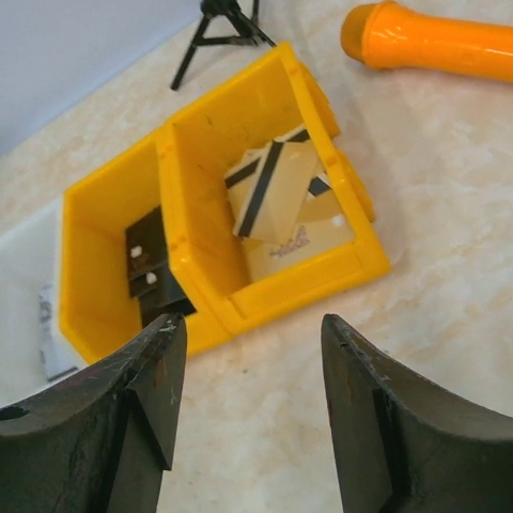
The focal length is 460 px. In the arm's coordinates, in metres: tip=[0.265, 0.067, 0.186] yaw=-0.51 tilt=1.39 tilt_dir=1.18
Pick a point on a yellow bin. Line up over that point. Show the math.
Yellow bin: at (273, 98)
Going straight down, the gripper lands at: (409, 406)
Error right in the image ≈ -0.056 m
Error up in the image ≈ 0.232 m
Image right, in the arm's axes = (cos(yaw), sin(yaw)) = (cos(-0.51), sin(-0.51)) = (0.873, -0.488)
Image up, in the arm's axes = (-sin(yaw), cos(yaw)) = (0.488, 0.873)
Move = error right × image right + error up × image up = -0.056 × (0.873, -0.488) + 0.232 × (0.488, 0.873) = (0.064, 0.230) m
Target = tip + move = (0.265, 0.067) + (0.064, 0.230) = (0.329, 0.297) m
Length of the move = √(0.064² + 0.230²) = 0.239 m
Already lined up (within 0.02 m)? 0.239 ≥ 0.02, so no
